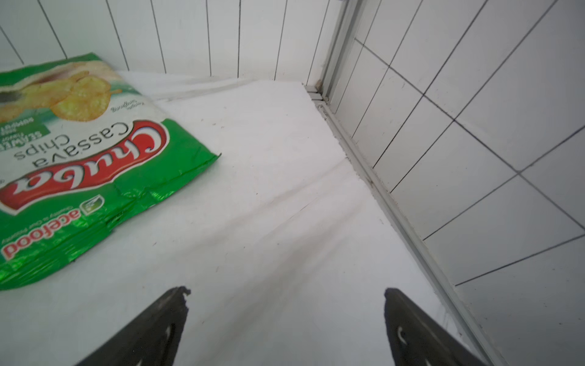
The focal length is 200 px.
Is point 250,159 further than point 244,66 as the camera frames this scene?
No

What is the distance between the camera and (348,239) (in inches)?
8.60

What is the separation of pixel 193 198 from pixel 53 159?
12.6 centimetres

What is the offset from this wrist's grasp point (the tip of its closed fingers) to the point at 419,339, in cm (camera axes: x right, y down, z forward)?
(4.6, 0.0, -2.4)

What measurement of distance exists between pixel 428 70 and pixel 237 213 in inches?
11.70

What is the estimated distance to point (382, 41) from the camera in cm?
33.2

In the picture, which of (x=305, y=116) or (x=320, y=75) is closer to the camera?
(x=305, y=116)

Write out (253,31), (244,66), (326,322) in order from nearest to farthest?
(326,322) < (253,31) < (244,66)

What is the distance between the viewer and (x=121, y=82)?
275mm

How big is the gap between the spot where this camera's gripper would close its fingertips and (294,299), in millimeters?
86

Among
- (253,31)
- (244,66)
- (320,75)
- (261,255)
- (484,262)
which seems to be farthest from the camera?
(320,75)

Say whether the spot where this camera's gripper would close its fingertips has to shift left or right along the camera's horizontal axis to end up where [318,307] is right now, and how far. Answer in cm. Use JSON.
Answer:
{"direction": "right", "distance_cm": 2.6}

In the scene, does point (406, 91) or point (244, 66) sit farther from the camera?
point (244, 66)

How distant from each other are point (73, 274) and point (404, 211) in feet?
1.242

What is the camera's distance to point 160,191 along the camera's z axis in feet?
0.637

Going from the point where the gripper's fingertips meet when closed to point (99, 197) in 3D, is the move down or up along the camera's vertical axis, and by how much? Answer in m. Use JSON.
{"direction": "up", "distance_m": 0.039}

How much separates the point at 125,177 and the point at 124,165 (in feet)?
0.054

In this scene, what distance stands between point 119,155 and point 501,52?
39.4 cm

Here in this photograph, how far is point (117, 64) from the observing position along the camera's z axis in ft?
1.089

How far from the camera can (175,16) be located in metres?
0.316

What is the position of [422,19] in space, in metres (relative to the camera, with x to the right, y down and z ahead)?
(0.181, -0.203, 0.272)

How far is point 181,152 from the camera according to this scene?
0.740 ft

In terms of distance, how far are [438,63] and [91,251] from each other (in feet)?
1.334

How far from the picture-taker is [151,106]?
0.848 ft

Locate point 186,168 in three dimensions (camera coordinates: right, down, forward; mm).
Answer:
(-105, -14, 215)

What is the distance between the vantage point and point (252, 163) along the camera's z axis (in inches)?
10.11

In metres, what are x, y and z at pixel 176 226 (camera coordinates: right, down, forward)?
(-0.100, 0.037, 0.187)
